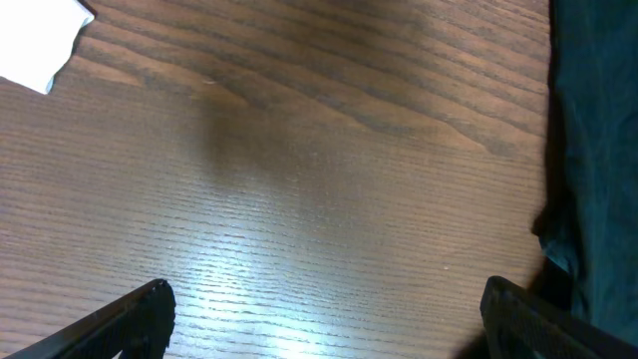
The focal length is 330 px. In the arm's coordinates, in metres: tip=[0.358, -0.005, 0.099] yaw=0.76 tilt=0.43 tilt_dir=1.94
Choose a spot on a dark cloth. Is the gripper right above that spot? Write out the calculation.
Dark cloth: pixel (590, 233)
Where the gripper would land: (289, 223)
Offset right in the picture: about 0.216 m
Offset up in the picture: about -0.011 m
Picture right, in the arm's axes = (cos(yaw), sin(yaw)) = (cos(0.76), sin(0.76)) = (0.725, 0.689)
Picture up, in the arm's axes = (-sin(yaw), cos(yaw)) = (-0.689, 0.725)
Move = offset right * picture right + offset up * picture up = 0.216 * (0.725, 0.689) + (-0.011) * (-0.689, 0.725) = (0.164, 0.141) m
Target = tip + move = (0.358, -0.005) + (0.164, 0.141) = (0.522, 0.136) m
Length of the move = sqrt(0.164^2 + 0.141^2) = 0.216 m
Lined up (within 0.02 m)? 0.216 >= 0.02, so no
